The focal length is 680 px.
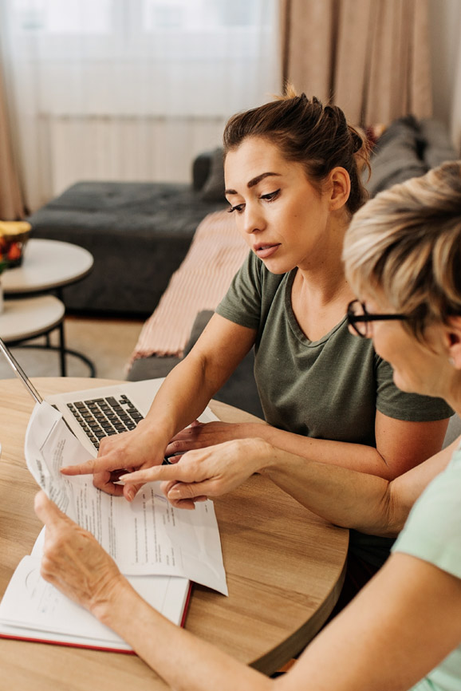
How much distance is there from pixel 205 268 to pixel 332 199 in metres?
1.65

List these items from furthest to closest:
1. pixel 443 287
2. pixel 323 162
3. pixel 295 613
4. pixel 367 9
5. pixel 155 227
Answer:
pixel 367 9 → pixel 155 227 → pixel 323 162 → pixel 295 613 → pixel 443 287

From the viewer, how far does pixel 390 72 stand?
4.39 metres

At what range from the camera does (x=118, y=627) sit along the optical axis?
0.77 m

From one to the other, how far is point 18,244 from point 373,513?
2.08 metres

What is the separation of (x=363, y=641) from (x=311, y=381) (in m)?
0.59

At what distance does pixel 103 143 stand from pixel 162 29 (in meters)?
0.89

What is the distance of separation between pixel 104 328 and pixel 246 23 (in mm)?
2452

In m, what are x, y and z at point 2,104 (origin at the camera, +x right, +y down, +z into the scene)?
(-1.58, -1.67, 4.73)

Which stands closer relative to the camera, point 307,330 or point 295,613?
point 295,613

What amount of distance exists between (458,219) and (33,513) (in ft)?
2.36

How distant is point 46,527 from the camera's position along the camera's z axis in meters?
0.82

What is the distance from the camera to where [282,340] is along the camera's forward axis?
128cm

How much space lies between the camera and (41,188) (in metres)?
5.15

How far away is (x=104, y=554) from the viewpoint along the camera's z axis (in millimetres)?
822

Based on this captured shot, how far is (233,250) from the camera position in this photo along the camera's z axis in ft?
9.83

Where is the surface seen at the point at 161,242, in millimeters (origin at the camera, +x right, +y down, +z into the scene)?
(-343, -510, 3391)

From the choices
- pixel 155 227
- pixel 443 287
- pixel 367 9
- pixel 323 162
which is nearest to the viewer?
pixel 443 287

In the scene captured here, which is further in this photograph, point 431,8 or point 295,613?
point 431,8

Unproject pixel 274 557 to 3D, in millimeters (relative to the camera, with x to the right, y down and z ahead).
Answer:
(61, 292, 939)

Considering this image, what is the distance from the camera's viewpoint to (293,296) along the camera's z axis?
1302 millimetres

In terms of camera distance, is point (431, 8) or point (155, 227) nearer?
point (155, 227)

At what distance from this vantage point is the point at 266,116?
3.83 ft
